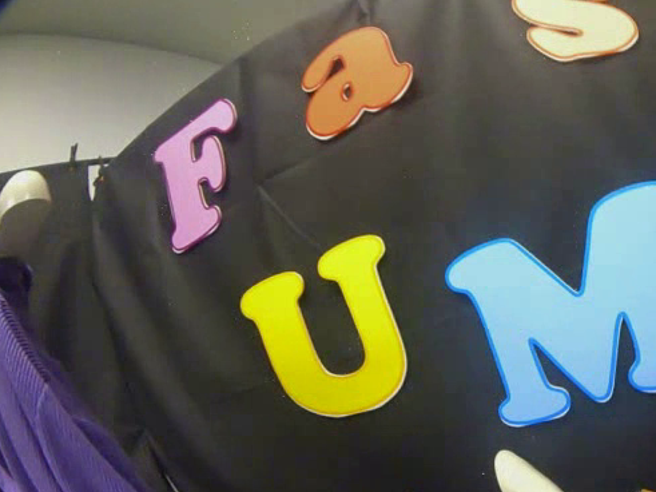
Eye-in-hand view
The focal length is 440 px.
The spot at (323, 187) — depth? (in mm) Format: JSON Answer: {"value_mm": 764}
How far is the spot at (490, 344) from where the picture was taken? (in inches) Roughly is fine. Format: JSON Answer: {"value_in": 23}
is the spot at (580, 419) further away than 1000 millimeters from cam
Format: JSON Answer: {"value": false}
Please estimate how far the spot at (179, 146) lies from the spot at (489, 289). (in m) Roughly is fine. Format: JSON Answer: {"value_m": 0.80}
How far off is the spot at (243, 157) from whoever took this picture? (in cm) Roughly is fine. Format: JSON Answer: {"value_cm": 88}
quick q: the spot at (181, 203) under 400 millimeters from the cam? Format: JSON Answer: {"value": false}
